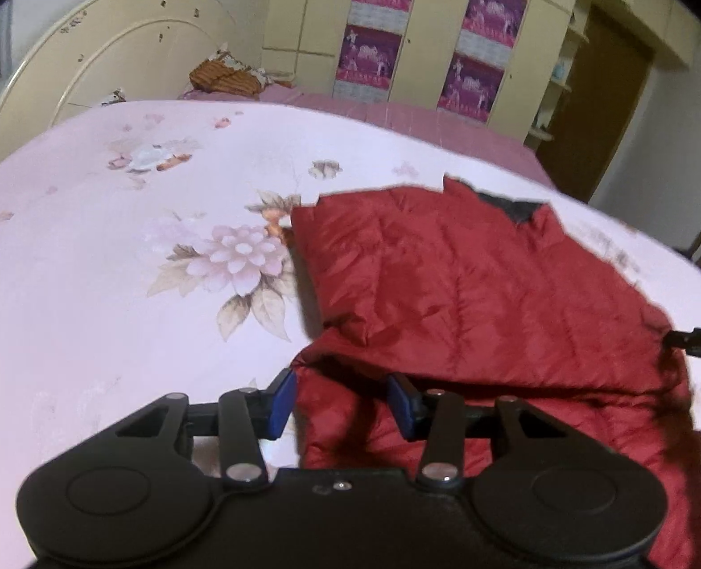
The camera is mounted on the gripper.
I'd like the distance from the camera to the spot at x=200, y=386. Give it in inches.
about 6.4 inches
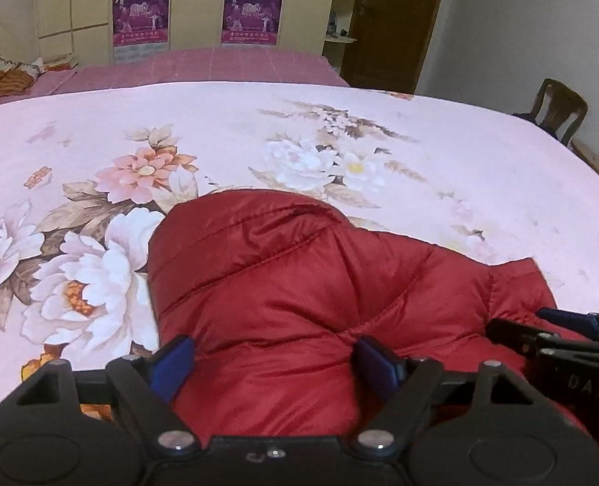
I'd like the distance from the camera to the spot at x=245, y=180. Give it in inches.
about 10.6 inches
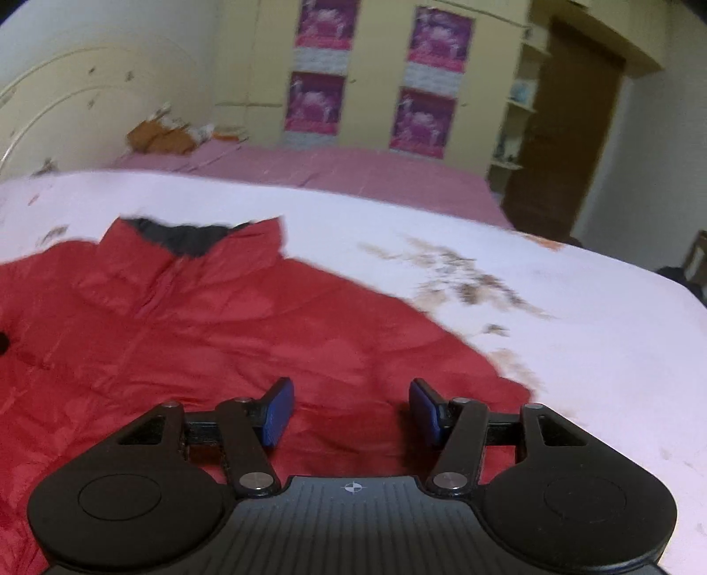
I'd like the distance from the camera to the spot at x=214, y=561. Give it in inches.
about 1.4 inches
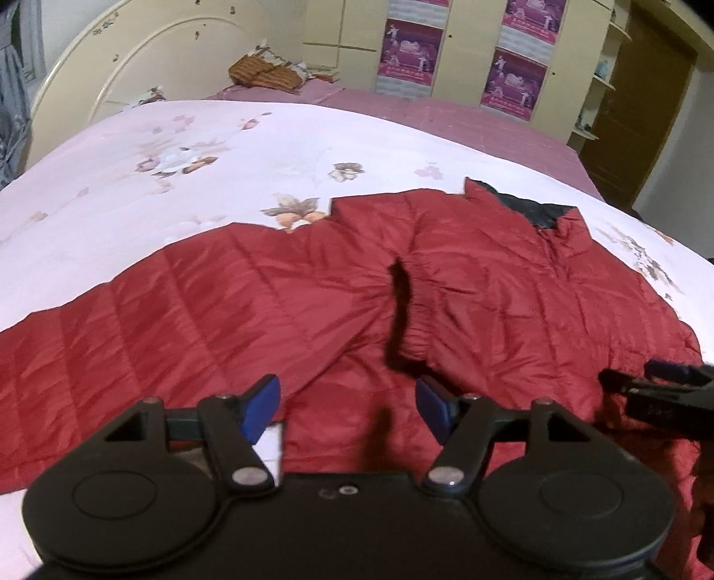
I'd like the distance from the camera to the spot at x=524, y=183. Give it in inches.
about 17.3 inches
